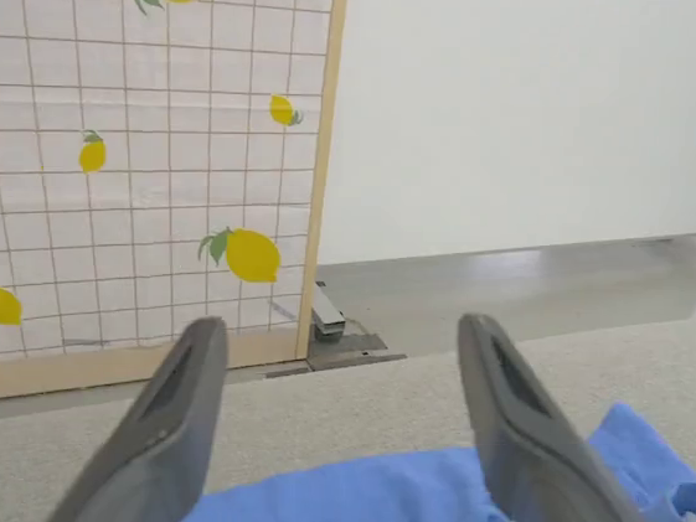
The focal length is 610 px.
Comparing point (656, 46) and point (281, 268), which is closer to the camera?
point (281, 268)

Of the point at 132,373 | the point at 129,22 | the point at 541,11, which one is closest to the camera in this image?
the point at 129,22

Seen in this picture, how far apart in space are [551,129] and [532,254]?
409 millimetres

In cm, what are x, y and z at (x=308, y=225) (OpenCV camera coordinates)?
(-6.0, -5.3, 89.8)

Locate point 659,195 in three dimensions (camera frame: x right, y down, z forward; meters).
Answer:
(0.722, -0.153, 1.465)

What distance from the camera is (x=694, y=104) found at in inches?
54.07

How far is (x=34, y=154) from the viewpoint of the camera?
0.706 m

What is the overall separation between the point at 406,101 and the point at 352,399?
787 millimetres

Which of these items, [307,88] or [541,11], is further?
[541,11]

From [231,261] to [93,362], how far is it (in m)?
0.251

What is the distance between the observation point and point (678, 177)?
146.8 cm

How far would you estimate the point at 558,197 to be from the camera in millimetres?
1341

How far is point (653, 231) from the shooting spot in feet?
4.996

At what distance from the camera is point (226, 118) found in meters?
0.780

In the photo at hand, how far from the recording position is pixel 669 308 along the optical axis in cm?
143.3

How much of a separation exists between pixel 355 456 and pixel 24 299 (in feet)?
2.040

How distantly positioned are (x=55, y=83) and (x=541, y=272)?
117.1 cm

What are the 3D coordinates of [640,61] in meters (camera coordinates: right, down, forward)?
(0.576, -0.395, 1.251)

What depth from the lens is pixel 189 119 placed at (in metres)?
0.763

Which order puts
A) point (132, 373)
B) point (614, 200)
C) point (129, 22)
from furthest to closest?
point (614, 200) > point (132, 373) > point (129, 22)

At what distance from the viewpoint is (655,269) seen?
160.8cm

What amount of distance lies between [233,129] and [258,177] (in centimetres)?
7.6
